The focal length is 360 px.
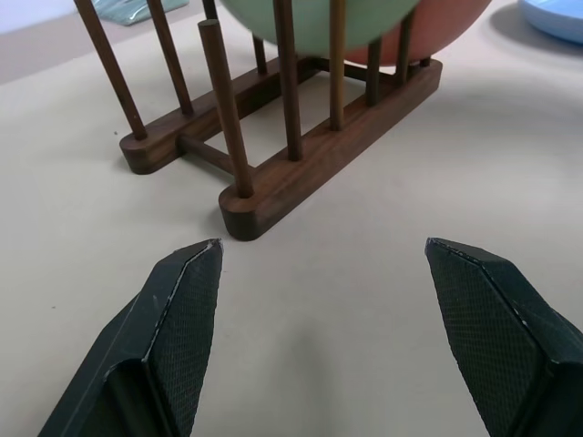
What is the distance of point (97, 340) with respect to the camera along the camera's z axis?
0.204 feet

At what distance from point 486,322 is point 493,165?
16.6 cm

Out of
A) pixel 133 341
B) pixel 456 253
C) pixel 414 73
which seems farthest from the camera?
pixel 414 73

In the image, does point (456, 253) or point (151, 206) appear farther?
point (151, 206)

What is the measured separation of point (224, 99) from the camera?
0.472 ft

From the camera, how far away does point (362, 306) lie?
0.148 meters

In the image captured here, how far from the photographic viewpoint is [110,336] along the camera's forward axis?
0.062 meters

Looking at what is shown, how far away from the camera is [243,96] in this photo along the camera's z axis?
0.263 metres

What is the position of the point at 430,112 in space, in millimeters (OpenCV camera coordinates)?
(99, -78, 257)

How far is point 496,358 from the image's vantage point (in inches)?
2.76

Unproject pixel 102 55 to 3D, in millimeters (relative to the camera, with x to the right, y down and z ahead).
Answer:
(-104, -91, 194)

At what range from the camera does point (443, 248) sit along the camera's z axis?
9.4cm

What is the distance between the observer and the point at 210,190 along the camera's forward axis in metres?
0.213

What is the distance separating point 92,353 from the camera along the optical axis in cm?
6.0

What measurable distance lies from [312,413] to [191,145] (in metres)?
0.172

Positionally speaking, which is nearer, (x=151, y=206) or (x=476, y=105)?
(x=151, y=206)

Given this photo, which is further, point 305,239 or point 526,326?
point 305,239

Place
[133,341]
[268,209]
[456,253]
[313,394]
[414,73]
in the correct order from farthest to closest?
[414,73] → [268,209] → [313,394] → [456,253] → [133,341]

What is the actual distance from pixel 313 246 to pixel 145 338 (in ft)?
0.397

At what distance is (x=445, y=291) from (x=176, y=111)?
0.711 feet

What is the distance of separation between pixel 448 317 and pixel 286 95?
0.123 m

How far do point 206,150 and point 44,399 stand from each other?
14.7 cm

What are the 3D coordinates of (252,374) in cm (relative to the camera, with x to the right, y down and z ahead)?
(-1.4, 5.7, 13.0)
